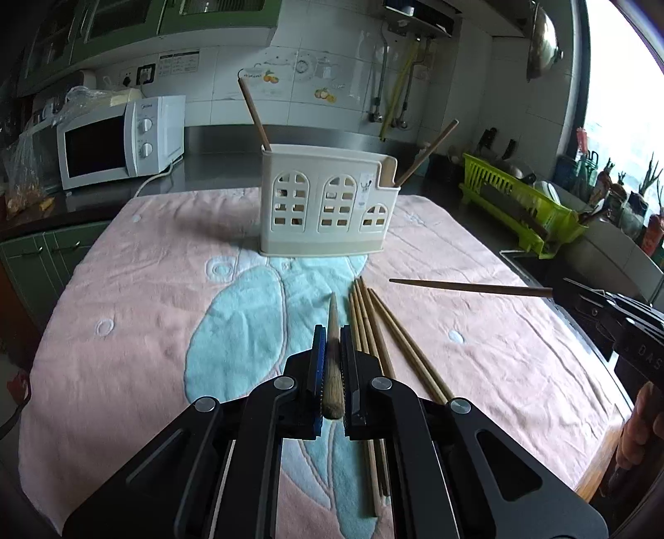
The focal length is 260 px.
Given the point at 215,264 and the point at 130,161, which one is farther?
the point at 130,161

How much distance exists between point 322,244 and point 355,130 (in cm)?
92.1

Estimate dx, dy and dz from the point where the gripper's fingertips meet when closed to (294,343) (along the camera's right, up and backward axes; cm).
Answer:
(-3.8, -3.8, -10.7)

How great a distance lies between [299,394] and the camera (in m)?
0.077

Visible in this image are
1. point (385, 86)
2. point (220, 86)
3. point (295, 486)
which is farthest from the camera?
point (385, 86)

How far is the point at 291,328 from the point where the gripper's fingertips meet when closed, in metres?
0.130

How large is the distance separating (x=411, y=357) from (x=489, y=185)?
706 mm

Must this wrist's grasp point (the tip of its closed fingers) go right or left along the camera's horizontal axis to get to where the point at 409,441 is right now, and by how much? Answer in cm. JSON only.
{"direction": "right", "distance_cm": 2.0}

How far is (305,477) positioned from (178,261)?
29.6cm

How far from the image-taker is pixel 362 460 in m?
0.154

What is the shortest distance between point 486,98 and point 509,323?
1.185 m

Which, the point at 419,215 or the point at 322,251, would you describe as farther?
the point at 419,215

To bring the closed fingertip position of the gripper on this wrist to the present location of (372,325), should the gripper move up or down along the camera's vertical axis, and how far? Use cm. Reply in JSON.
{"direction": "down", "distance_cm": 2.7}

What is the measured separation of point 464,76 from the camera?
823 mm

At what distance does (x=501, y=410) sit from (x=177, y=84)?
1278 mm

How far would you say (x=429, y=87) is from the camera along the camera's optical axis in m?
0.961

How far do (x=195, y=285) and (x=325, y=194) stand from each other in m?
0.194

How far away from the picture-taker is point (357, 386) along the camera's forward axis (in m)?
0.079

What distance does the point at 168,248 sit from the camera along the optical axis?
315 mm

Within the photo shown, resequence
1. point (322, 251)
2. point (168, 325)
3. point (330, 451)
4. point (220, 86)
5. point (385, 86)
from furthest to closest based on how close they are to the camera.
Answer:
point (385, 86) > point (220, 86) > point (322, 251) > point (168, 325) > point (330, 451)

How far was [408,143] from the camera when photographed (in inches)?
44.50

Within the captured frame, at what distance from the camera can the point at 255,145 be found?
3.089ft

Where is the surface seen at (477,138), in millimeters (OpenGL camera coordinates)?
(711, 646, -1010)

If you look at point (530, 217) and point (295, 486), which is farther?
point (530, 217)

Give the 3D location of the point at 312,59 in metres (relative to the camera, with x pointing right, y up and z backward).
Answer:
(-0.090, 0.858, -0.792)

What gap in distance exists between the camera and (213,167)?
70.9 cm

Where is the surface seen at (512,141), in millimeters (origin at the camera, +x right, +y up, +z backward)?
(779, 553, -815)
